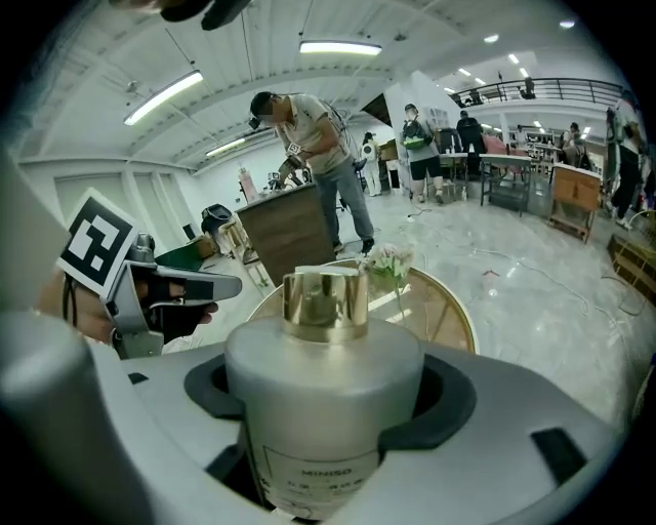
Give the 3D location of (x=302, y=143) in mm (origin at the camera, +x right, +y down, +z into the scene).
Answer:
(-169, -874, 1008)

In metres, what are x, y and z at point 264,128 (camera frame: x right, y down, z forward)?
(-1.792, -3.863, 3.633)

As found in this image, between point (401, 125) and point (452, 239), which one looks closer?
point (452, 239)

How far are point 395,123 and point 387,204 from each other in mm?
2286

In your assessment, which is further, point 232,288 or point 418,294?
point 418,294

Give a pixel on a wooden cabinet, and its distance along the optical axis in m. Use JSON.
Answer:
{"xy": [293, 231], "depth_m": 0.909}

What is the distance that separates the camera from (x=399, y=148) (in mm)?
3107

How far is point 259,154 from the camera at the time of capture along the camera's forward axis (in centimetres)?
431.2

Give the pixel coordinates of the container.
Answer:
(323, 354)

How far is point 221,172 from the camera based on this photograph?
165.65 inches

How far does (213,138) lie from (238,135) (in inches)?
31.23

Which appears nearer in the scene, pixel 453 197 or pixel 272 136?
pixel 453 197

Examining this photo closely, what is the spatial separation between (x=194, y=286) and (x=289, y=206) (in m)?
0.787

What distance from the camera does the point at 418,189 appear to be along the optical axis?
2.320 meters

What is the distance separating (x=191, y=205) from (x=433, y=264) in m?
5.695

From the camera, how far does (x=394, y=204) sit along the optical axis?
257.6 cm

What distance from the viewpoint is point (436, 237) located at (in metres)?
1.354

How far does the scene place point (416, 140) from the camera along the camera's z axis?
5.693ft

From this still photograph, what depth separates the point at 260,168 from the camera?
177.72 inches
